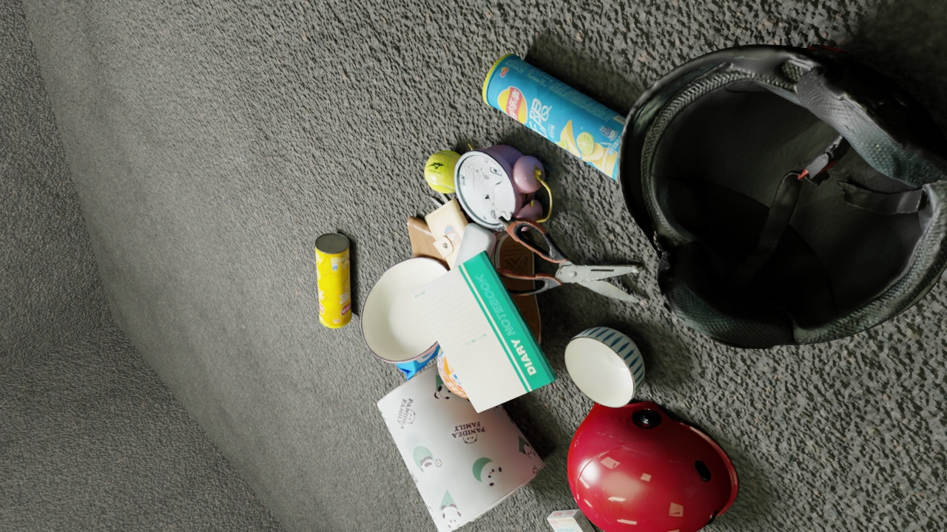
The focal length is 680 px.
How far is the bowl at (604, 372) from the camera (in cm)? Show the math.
Edge pixels: (565, 366), (645, 366)
Physical size ≈ 11.2 cm
Size in the image = 645 - 565 = 80 px
Distance from the camera = focal length * physical size / size in the image = 680 * 11.2 / 80 = 95.2 cm
